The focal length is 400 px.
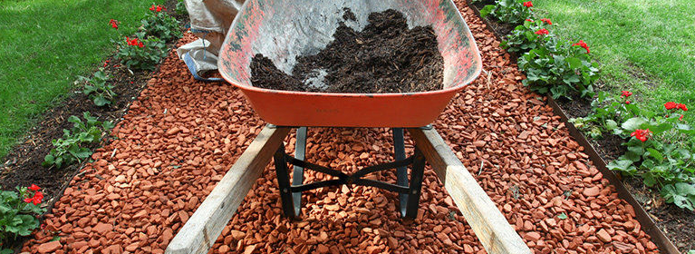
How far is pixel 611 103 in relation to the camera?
114 inches

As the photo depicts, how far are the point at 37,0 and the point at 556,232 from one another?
6107mm

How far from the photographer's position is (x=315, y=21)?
2745mm

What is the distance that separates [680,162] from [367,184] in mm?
1737

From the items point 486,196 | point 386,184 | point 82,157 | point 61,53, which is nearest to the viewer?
point 486,196

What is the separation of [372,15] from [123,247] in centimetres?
213

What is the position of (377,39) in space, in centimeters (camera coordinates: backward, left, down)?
(-263, -19, -57)

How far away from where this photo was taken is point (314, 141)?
278cm

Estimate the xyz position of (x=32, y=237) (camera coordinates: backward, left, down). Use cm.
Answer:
(-209, 166, 58)

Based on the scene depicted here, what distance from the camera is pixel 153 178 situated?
2512mm

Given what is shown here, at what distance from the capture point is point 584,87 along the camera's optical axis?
3.06 meters

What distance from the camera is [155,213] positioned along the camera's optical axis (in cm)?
228

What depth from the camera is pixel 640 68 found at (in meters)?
3.38

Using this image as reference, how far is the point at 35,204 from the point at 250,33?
1488 mm

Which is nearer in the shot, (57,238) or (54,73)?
(57,238)

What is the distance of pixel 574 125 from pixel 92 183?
3149mm

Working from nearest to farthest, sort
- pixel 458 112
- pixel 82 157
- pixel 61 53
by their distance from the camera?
pixel 82 157
pixel 458 112
pixel 61 53

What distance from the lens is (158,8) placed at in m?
4.02

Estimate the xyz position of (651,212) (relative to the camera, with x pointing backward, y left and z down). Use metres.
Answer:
(-2.23, -1.64, 0.46)

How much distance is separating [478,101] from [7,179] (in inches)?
128

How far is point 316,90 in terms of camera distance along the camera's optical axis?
82.5 inches

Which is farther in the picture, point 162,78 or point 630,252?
point 162,78

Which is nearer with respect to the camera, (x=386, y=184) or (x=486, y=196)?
(x=486, y=196)
